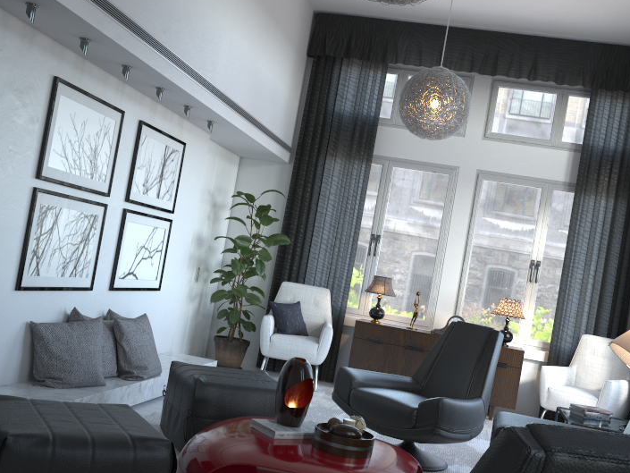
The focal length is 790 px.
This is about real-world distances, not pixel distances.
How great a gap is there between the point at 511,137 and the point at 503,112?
0.24m

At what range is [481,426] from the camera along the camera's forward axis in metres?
4.38

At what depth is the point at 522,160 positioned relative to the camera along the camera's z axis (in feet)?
22.8

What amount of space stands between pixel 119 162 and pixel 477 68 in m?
3.46

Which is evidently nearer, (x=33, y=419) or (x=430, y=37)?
(x=33, y=419)

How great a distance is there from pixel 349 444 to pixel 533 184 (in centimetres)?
445

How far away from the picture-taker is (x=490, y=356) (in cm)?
460

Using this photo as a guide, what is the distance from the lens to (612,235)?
662cm

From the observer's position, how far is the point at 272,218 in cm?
666

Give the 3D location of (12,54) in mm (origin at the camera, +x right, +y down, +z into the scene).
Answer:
(-1380, -827, 3635)

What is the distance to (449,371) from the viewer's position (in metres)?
4.73

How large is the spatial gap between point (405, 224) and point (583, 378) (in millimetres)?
1997

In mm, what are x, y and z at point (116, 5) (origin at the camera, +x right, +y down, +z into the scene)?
(-921, -1071, 3701)

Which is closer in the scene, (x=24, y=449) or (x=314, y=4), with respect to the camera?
(x=24, y=449)

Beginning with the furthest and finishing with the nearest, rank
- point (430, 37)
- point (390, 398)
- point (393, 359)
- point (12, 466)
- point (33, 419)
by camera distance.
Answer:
point (430, 37) → point (393, 359) → point (390, 398) → point (33, 419) → point (12, 466)

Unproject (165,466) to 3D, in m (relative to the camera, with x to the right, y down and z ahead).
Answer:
(-0.48, 0.74, 2.54)

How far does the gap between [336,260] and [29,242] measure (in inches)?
136

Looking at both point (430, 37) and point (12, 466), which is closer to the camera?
point (12, 466)

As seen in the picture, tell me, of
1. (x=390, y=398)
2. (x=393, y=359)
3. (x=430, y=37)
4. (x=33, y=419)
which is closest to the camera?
(x=33, y=419)

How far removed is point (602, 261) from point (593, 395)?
49.0 inches

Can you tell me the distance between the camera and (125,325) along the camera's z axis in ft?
15.5

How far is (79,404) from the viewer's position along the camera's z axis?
9.36 feet

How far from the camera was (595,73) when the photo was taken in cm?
672
